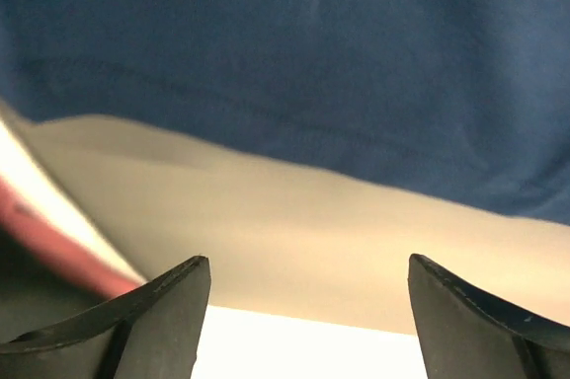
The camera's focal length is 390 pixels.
To be level with the navy cloth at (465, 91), the gripper must still advance 4 cm.
In this image, the navy cloth sits on the gripper's right.
